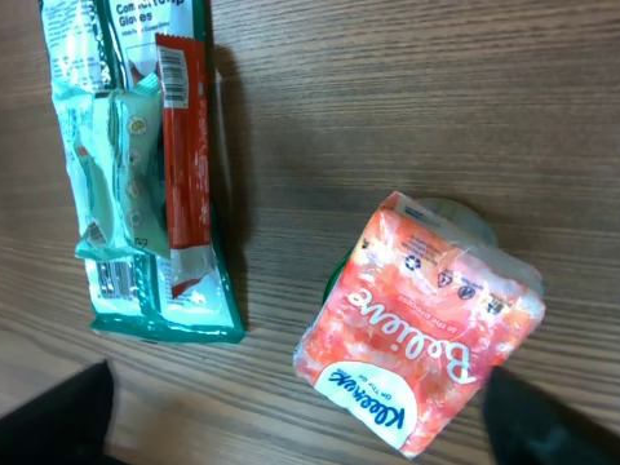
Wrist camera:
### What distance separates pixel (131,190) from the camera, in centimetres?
Roughly 25.0 centimetres from the viewpoint.

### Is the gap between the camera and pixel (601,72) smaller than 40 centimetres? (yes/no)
Yes.

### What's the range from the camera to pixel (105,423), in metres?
Maybe 0.089 metres.

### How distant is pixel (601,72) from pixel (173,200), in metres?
Estimated: 0.221 metres.

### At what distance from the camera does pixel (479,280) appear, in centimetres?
Depth: 11.6 centimetres.

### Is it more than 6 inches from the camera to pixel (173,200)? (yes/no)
Yes.

